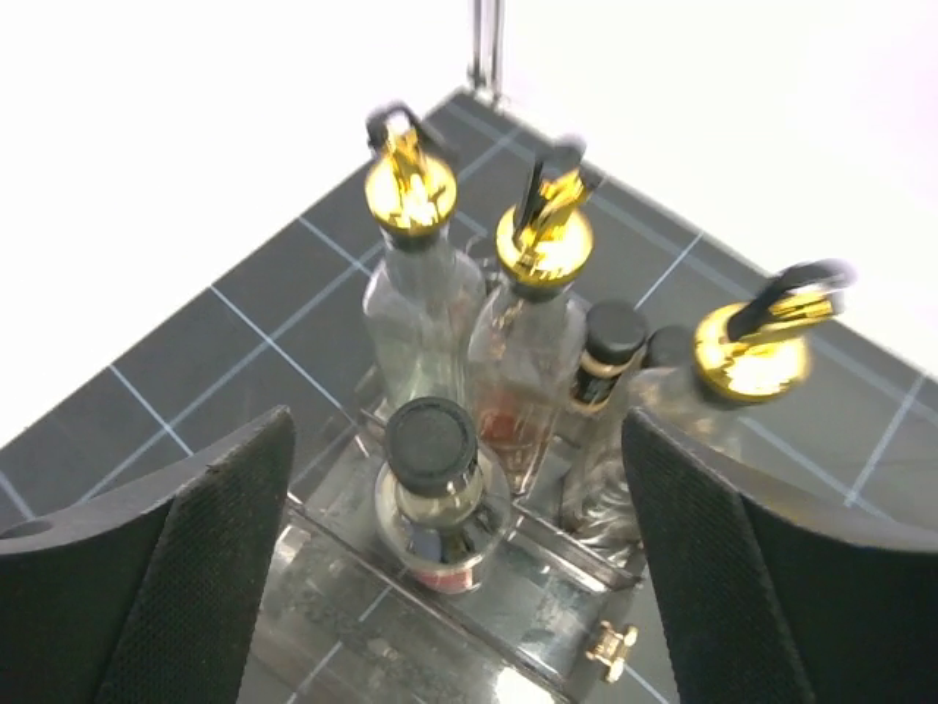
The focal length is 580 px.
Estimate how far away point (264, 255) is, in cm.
53.0
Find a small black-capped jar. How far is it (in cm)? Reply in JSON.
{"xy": [441, 490], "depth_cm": 19.2}
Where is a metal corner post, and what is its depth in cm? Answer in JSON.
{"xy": [484, 77], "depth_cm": 65.9}
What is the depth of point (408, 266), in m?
0.25
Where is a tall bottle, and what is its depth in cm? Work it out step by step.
Location: (525, 343)
Endpoints: (486, 304), (584, 328)
Span in pixels = √((584 - 486)² + (328 - 304)²) = 101 px
True span ≈ 4.7 cm
Distance = focal length · true span / span in pixels = 580 · 4.7 / 101 = 27.0 cm
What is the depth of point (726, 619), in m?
0.09
